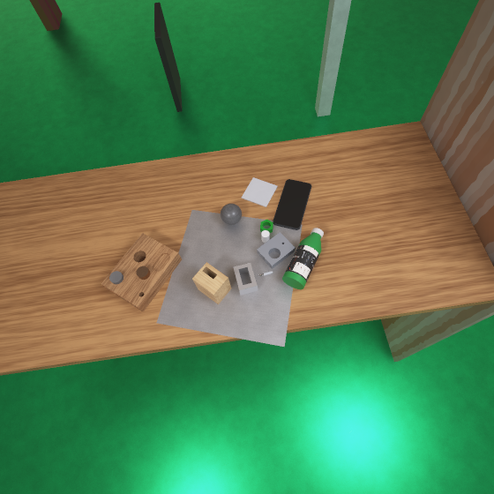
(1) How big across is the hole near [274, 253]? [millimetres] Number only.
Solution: 29
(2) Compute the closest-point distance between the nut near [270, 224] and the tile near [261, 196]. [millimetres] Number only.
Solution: 48
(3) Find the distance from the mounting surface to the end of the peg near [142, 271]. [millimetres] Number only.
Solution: 15
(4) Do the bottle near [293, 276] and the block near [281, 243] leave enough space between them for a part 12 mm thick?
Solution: no
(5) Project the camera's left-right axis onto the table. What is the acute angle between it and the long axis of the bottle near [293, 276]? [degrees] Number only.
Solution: 62
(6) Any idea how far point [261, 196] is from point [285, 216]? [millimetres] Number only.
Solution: 94
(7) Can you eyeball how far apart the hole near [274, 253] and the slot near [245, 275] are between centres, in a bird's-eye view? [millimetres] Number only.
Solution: 96
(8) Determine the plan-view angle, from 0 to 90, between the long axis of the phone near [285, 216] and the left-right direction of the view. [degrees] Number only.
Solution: 73
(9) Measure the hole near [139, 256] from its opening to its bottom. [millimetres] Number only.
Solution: 34
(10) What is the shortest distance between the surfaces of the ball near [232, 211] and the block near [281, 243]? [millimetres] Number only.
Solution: 90
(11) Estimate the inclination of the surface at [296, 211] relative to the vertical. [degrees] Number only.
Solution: 90
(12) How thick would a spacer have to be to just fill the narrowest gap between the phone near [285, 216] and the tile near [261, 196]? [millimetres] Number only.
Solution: 18
